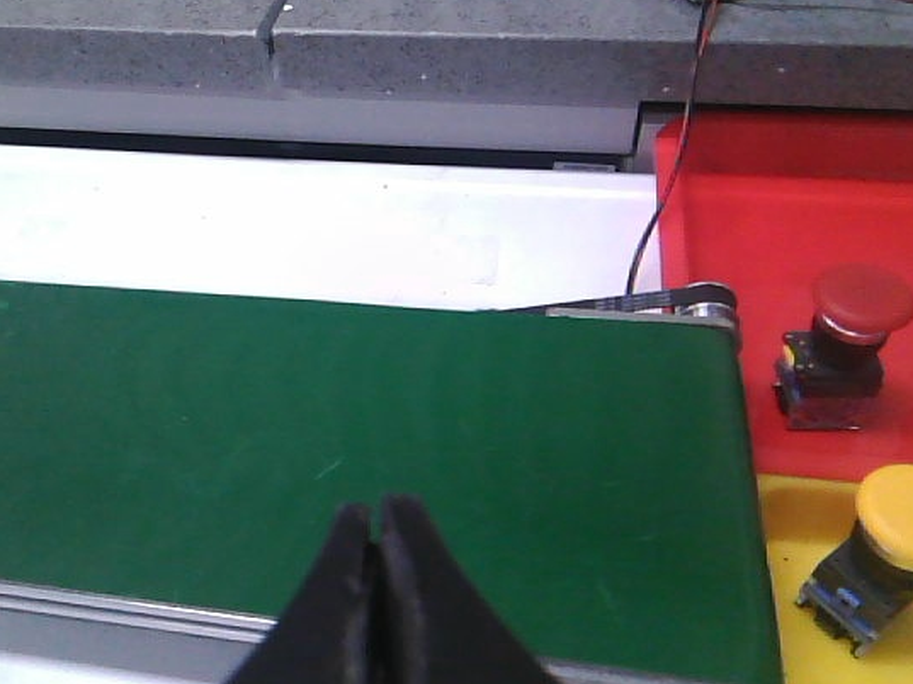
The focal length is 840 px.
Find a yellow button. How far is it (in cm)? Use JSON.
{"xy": [888, 501], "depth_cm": 28.1}
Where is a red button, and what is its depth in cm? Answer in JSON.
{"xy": [861, 298], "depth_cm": 34.0}
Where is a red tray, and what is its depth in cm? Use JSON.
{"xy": [786, 196], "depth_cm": 49.6}
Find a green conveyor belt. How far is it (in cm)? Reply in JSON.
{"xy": [162, 446], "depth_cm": 33.5}
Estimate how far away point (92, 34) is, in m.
0.52
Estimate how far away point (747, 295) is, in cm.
44.7
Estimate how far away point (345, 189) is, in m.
0.55
